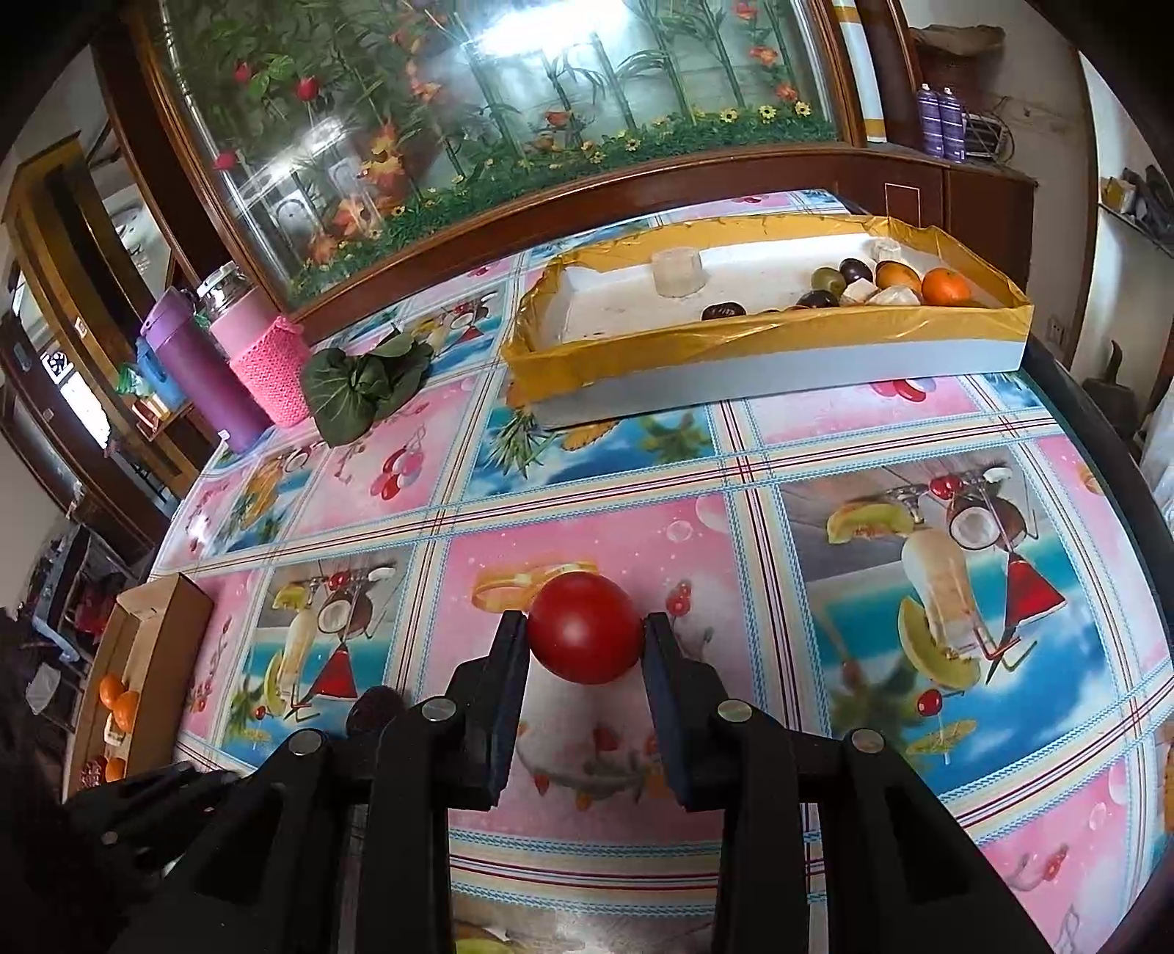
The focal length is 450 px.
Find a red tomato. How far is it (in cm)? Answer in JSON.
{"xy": [585, 627], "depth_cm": 11.1}
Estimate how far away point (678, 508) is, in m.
0.178
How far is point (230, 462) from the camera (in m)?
0.424
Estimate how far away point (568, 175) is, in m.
0.928
